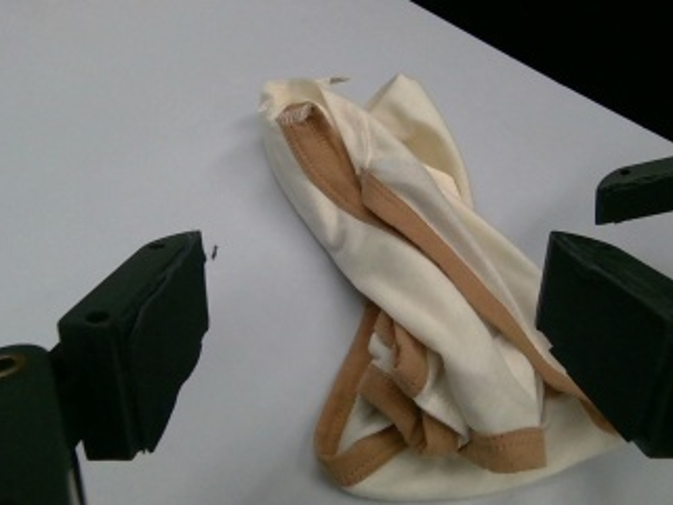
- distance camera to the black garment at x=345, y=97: Not in frame.
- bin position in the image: Not in frame.
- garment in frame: Yes.
